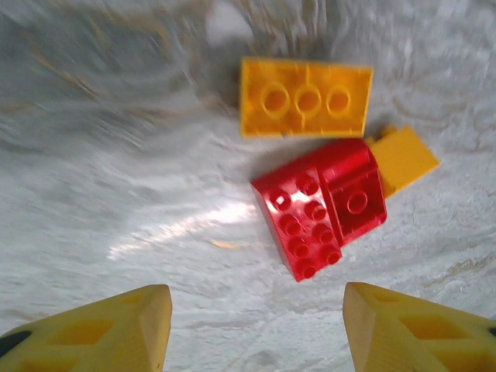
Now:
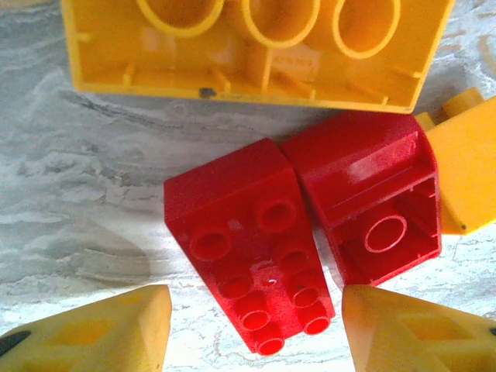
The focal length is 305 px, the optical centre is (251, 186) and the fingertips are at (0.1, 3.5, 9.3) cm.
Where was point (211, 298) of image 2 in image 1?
[270, 255]
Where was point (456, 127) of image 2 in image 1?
[385, 142]
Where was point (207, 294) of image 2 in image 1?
[269, 252]
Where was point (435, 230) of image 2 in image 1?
[381, 201]
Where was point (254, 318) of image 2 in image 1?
[303, 253]
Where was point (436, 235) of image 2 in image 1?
[382, 204]
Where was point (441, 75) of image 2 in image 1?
[377, 116]
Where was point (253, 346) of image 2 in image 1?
[300, 271]
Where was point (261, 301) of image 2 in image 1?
[306, 241]
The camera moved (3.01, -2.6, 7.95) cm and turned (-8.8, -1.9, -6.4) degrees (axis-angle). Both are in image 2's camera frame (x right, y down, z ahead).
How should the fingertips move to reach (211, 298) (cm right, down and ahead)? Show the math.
Same point in image 1: (270, 255)
Lens distortion: small
Without the rotation = (270, 255) rotated by (8.8, 1.9, 6.4) degrees = (275, 209)
Shift in y = 209 − 298 = -89 px
Pixels from centre = 209 − 186 = 23 px
Depth = (focal length × move down − pixels from centre × move ahead) ÷ shift = (305 × (-2.6) − 23 × 7.95) ÷ (-89) = (-793 − 182.85) ÷ (-89) = -975.85 ÷ (-89) = 11.0 cm
Right of the camera = (x − centre x) × depth ÷ focal length = (211 − 251) × 11.0 ÷ 305 = -1.4 cm
Down from the camera = (y − centre y) × depth ÷ focal length = (298 − 186) × 11.0 ÷ 305 = 4.0 cm
From the fingertips = (right, down, depth) − fingertips = (-1.4, 4.0, 11.0) − (0.1, 3.5, 9.3) = (-1.5, 0.5, 1.7) cm
Between the fingers? maybe
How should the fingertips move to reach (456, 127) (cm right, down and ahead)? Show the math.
Same point in image 1: (385, 142)
Lens distortion: small
Without the rotation = (385, 142) rotated by (8.8, 1.9, 6.4) degrees = (409, 109)
Shift in x = 409 − 456 = -47 px
Pixels from centre = 409 − 251 = 158 px
Depth = (focal length × move right − pixels from centre × move ahead) ÷ shift = (305 × 3.01 − 158 × 7.95) ÷ (-47) = (918.05 − 1256.1) ÷ (-47) = -338.05 ÷ (-47) = 7.2 cm
Right of the camera = (x − centre x) × depth ÷ focal length = (456 − 251) × 7.2 ÷ 305 = 4.8 cm
Down from the camera = (y − centre y) × depth ÷ focal length = (127 − 186) × 7.2 ÷ 305 = -1.4 cm
From the fingertips = (right, down, depth) − fingertips = (4.8, -1.4, 7.2) − (0.1, 3.5, 9.3) = (4.7, -4.9, -2.1) cm
Between the fingers? no
